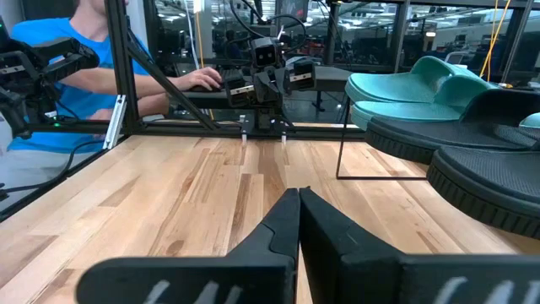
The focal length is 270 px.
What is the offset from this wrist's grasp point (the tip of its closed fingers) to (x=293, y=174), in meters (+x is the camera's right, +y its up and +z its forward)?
(0.028, -0.025, 0.451)

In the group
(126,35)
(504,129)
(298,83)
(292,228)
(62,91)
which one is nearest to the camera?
(292,228)

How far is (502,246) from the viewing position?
376 mm

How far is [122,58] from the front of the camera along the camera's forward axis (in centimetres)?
67.4

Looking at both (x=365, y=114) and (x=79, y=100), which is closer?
(x=365, y=114)

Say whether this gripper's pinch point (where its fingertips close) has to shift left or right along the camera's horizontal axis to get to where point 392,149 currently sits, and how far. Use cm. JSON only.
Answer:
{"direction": "right", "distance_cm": 10.8}

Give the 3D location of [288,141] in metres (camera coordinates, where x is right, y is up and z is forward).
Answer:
(0.037, 0.032, 0.752)

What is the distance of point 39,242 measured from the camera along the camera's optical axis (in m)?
0.341

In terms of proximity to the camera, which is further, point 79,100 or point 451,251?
point 79,100

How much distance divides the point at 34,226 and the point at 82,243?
8.9 cm

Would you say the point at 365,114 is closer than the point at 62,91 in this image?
Yes

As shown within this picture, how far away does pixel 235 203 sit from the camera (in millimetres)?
447

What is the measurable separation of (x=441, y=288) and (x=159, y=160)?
625 mm

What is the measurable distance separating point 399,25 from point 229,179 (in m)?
3.880

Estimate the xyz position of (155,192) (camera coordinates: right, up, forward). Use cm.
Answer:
(-20.6, -6.7, 46.9)

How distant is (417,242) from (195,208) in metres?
0.330

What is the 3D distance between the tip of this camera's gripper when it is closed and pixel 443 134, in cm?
21.3

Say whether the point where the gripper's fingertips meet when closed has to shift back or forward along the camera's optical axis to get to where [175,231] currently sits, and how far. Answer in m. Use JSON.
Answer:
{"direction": "forward", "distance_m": 0.265}

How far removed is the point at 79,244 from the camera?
0.341 meters

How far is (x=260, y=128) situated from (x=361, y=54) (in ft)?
11.171

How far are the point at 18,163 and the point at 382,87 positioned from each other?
71.8cm

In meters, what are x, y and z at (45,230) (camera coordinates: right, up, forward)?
(-0.308, -0.103, 0.363)

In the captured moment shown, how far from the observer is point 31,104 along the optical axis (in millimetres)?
713

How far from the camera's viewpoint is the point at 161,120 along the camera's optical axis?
79.3 cm

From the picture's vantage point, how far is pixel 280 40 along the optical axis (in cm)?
56.5

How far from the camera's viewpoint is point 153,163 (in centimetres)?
58.1

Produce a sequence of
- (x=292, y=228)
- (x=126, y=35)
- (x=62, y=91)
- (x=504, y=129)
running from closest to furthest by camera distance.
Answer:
(x=292, y=228) → (x=504, y=129) → (x=126, y=35) → (x=62, y=91)
